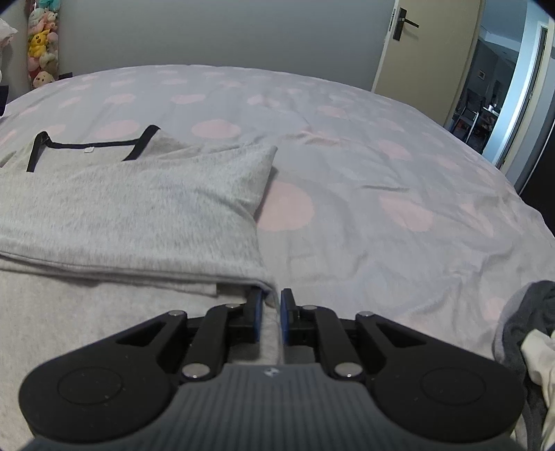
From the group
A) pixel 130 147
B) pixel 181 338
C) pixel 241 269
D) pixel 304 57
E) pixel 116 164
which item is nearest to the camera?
pixel 181 338

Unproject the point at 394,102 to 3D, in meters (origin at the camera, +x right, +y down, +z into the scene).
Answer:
(0.463, -0.489, 0.817)

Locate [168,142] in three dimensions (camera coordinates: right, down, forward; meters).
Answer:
(-0.117, -0.099, 0.258)

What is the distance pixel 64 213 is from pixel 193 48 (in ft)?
5.365

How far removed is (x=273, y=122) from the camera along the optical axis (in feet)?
1.218

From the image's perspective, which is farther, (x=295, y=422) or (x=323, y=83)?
(x=323, y=83)

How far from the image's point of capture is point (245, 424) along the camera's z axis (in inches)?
1.57

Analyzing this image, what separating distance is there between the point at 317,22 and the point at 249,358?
70.95 inches

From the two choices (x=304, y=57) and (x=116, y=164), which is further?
(x=304, y=57)

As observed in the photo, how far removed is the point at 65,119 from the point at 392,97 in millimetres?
1866

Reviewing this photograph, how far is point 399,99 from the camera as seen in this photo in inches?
59.87

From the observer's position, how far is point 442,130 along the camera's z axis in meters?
0.675

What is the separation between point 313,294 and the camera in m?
0.163

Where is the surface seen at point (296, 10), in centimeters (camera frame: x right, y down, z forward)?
(14.6, -138.1, 116.9)

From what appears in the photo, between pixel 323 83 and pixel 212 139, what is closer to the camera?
pixel 212 139

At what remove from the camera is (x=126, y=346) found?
0.060 meters

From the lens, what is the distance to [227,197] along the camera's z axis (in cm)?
19.0

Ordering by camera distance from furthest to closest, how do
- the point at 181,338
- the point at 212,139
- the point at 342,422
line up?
the point at 212,139
the point at 181,338
the point at 342,422

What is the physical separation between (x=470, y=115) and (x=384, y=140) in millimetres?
3787

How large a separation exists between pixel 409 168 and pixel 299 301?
298mm

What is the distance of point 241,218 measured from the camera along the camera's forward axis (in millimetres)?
186

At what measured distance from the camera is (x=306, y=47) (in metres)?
1.340

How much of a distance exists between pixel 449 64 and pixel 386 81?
2.072 feet
